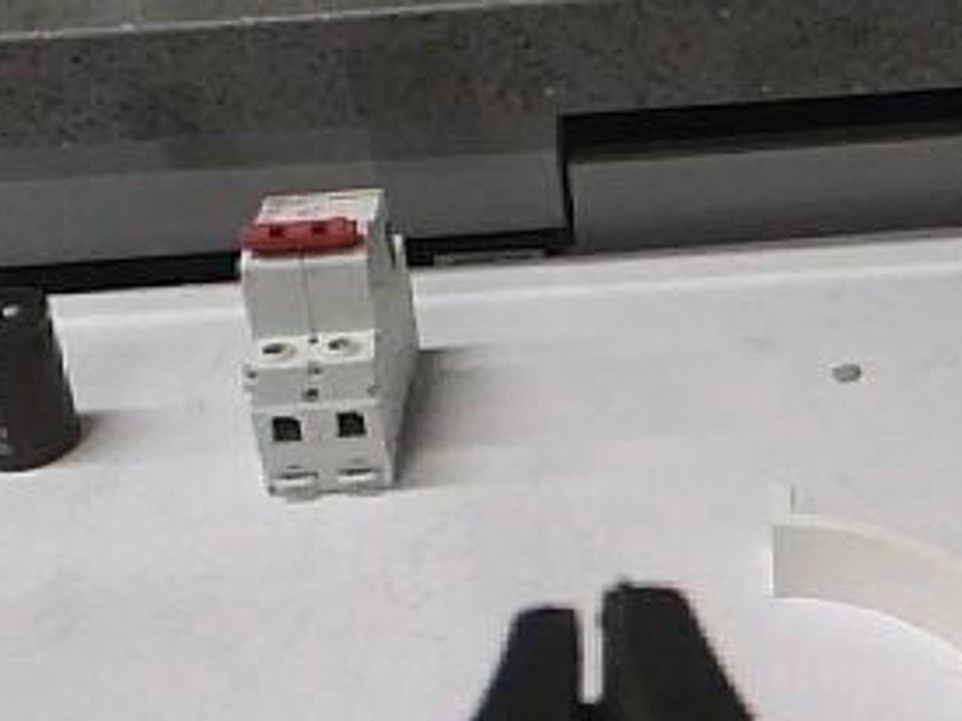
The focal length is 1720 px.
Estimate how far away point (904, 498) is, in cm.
45.3
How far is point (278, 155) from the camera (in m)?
0.580
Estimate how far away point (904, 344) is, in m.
0.523
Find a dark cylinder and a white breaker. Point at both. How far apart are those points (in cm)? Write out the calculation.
Dark cylinder: at (8, 369), depth: about 48.9 cm
White breaker: at (327, 264), depth: about 46.2 cm
Difference across the image: about 9.8 cm
Depth difference = 48.9 - 46.2 = 2.7 cm
Straight-line distance = sqrt(difference across the image^2 + depth difference^2) = sqrt(9.8^2 + 2.7^2) = 10.2 cm
